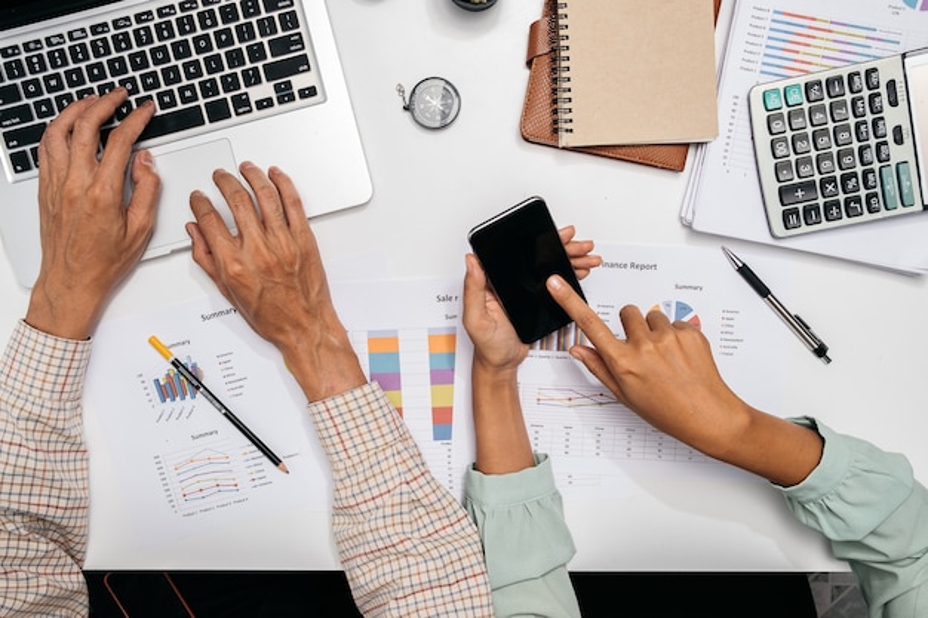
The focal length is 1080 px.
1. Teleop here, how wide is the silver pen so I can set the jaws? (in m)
0.010 m.
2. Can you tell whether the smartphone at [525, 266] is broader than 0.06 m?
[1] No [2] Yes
[2]
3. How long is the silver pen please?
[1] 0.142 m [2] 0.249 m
[1]
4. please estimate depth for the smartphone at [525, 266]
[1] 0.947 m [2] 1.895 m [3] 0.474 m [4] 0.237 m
[1]
